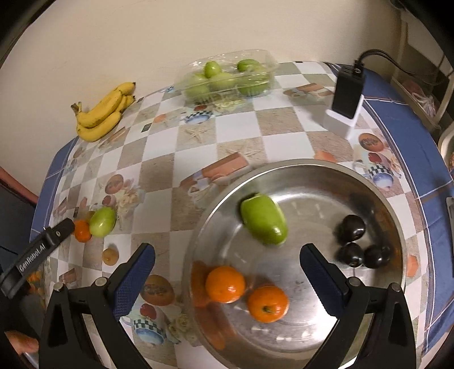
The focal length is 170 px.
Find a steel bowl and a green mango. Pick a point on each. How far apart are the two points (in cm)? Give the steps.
Steel bowl: at (312, 213), depth: about 17.7 cm
Green mango: at (264, 220), depth: about 15.7 cm
Offset across the image: about 6.1 cm
Depth offset = 17.7 - 15.7 = 2.0 cm
Distance = sqrt(offset across the image^2 + depth offset^2) = sqrt(6.1^2 + 2.0^2) = 6.4 cm
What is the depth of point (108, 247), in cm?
22.0
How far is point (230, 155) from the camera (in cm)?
23.4
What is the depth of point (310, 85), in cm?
27.0
